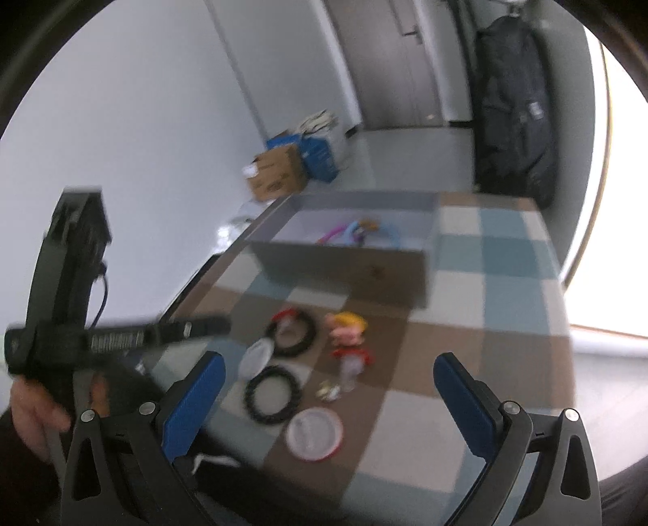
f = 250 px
Query: What is the depth value of the point at [467, 384] (millimetres)?
Result: 76 millimeters
Query: What depth would a depth sensor at the camera report for the point at [400, 236] (millimetres)?
Result: 272 millimeters
Query: Estimate the camera's range to the point at [209, 196]. Give it in millimetres.
Result: 1046 millimeters
Query: Between the point at [132, 157] and the point at [209, 196], how far is it (millimetres)?
Result: 445 millimeters
Query: Is the point at [522, 143] nearer to the camera than the point at [353, 139], or the other way round?
Result: the point at [522, 143]
